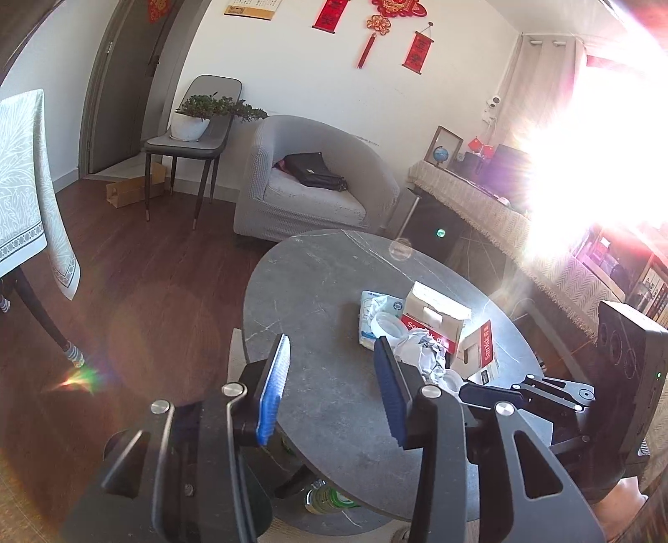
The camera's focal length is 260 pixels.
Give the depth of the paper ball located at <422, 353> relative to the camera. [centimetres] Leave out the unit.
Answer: 20.9
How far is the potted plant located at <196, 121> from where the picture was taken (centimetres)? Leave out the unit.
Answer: 97.7
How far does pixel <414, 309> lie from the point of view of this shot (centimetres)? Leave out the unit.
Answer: 26.9
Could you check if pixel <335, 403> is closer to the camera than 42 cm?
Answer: Yes
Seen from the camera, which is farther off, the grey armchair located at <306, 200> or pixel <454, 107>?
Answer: pixel <454, 107>
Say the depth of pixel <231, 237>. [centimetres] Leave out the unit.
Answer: 127.3
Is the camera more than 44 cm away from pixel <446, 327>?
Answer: No
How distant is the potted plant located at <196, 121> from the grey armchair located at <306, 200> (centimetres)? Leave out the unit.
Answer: 72.9
